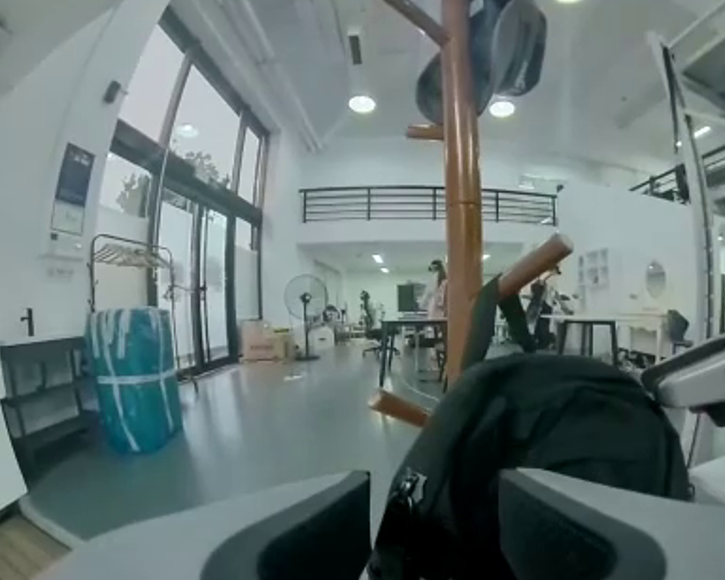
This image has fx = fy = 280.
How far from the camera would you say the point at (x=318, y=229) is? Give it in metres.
6.345
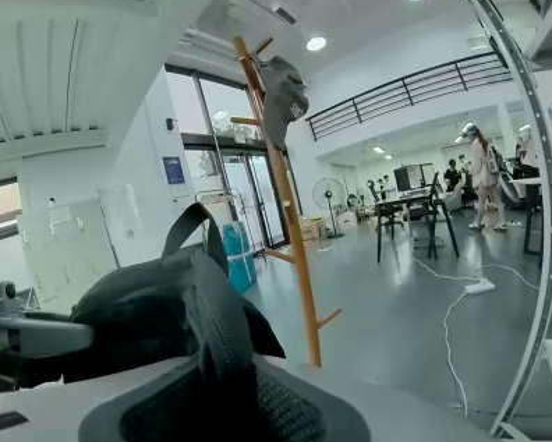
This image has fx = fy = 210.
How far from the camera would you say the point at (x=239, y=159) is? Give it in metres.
4.644
